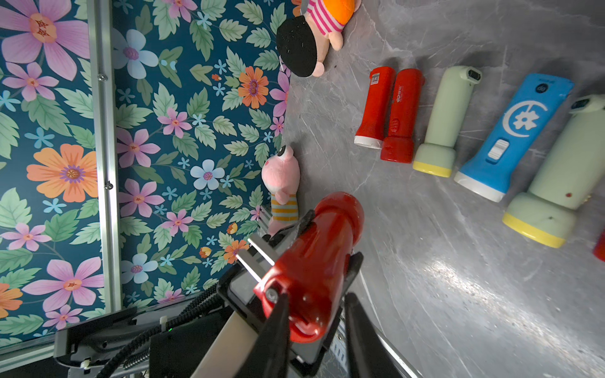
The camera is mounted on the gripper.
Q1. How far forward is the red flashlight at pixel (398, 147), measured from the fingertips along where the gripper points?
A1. ~8.8 in

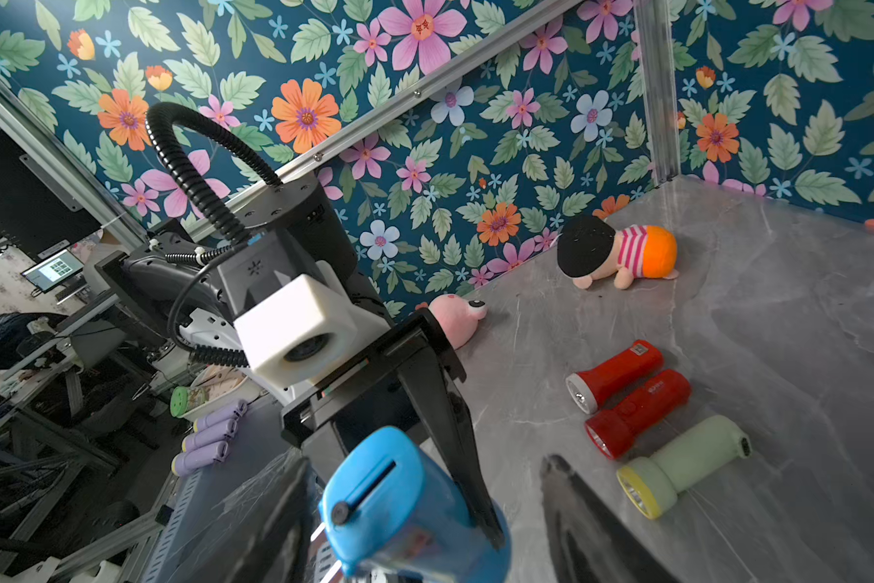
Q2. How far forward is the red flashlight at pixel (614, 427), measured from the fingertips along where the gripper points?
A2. ~7.9 in

